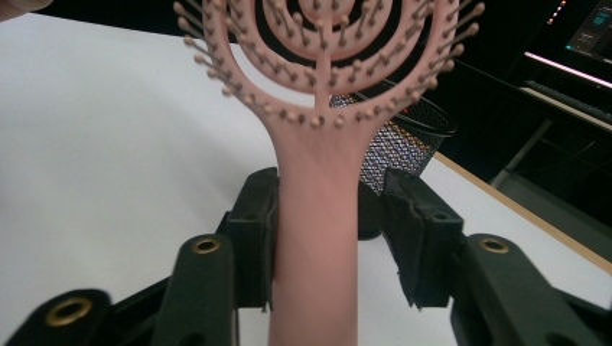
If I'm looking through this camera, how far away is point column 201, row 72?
39.4 centimetres.
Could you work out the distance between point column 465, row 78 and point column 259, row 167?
105.9 centimetres.
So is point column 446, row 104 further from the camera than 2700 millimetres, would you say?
No.
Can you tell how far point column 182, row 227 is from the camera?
18.7 centimetres.
